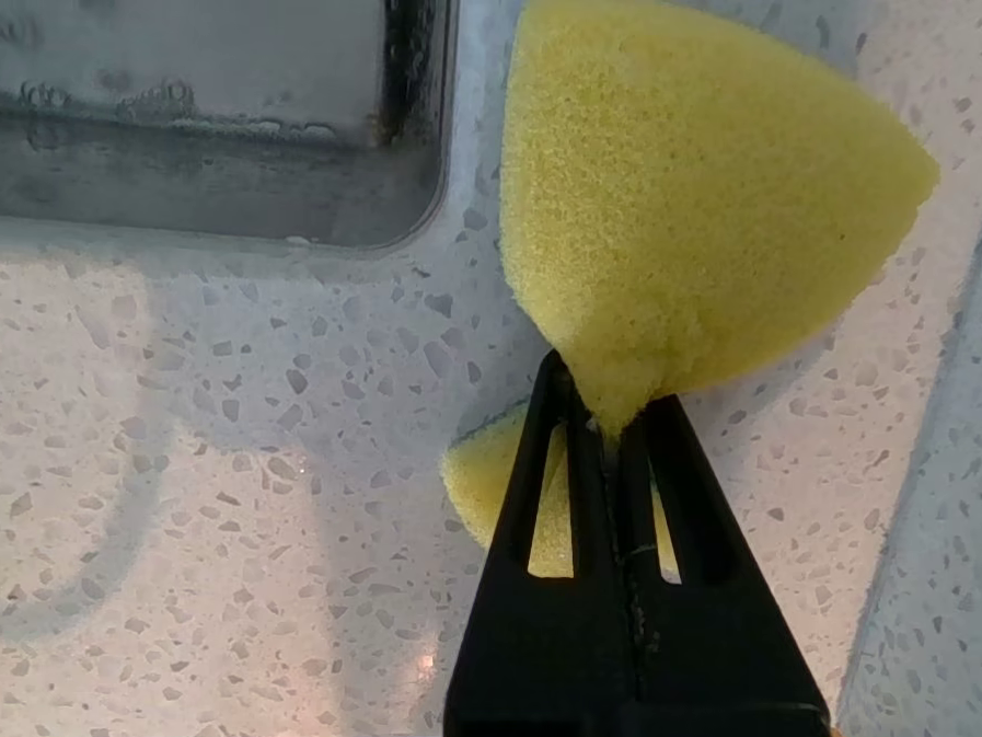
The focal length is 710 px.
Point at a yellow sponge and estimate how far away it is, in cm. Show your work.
Pixel: (717, 182)
Endpoints: (507, 276), (826, 66)
Span in the image = √((826 − 507)² + (276 − 66)²) = 382 px
Actual span ≈ 5.7 cm
Depth = focal length × actual span / span in the image = 710 × 5.7 / 382 = 10.6 cm
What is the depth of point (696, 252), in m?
0.112
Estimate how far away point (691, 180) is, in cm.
10.7
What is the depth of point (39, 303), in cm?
12.5
